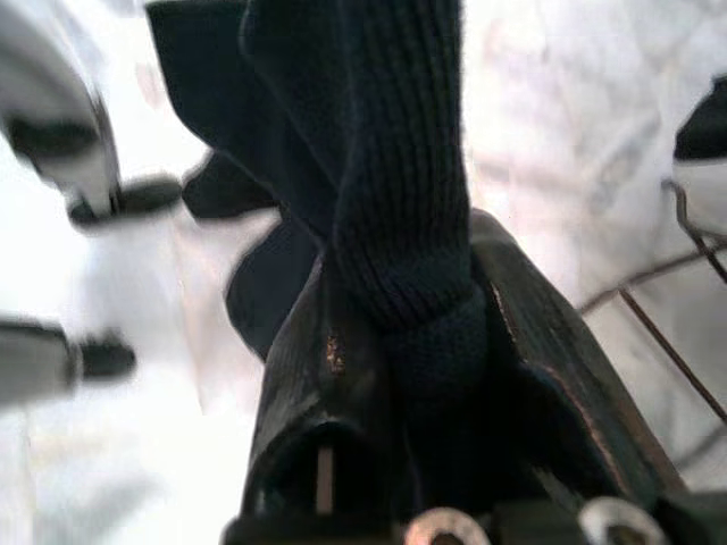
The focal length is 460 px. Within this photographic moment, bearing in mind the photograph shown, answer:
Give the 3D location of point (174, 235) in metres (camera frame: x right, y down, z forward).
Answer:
(-0.341, -0.057, 0.828)

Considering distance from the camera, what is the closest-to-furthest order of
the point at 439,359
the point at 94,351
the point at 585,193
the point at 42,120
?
the point at 439,359 → the point at 42,120 → the point at 94,351 → the point at 585,193

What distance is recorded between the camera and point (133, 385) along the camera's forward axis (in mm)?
788

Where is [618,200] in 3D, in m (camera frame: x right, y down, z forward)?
(0.606, -0.158, 1.086)

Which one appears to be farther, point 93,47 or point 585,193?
point 585,193

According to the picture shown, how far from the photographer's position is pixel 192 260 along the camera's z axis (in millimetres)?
832

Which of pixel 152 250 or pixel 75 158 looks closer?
pixel 75 158

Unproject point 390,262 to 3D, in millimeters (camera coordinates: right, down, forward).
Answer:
(4, -1, 61)

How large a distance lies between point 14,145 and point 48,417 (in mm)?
523

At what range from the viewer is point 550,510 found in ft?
0.186

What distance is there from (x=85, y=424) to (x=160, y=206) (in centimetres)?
38.9

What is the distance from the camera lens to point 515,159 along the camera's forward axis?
3.358 feet

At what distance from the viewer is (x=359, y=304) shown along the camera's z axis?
0.205ft

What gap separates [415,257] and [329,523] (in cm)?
3.8

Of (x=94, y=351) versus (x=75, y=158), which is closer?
(x=75, y=158)

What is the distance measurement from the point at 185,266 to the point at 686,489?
0.849 m

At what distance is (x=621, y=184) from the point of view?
1.094m

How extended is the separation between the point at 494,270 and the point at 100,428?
2.913 ft

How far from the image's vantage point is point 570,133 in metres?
1.069

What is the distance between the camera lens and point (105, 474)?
0.768 metres

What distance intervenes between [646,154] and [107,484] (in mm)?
1344

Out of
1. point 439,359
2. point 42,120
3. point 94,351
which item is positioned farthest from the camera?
point 94,351

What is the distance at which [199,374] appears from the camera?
0.818 m
